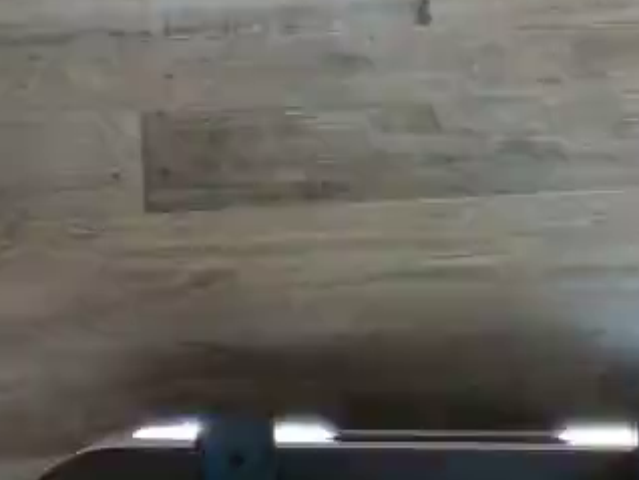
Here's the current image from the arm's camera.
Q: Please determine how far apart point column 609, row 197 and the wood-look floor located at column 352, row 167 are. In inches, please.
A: 8.3 inches.
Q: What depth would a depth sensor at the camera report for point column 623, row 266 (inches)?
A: 38.4 inches.
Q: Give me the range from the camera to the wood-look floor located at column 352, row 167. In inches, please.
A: 39.1 inches.
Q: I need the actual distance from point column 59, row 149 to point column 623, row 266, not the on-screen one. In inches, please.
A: 18.6 inches.
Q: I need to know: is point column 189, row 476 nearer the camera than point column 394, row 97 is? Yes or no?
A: Yes.
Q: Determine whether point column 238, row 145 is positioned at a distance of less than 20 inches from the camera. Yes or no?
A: No.
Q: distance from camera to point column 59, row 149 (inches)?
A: 39.7 inches.
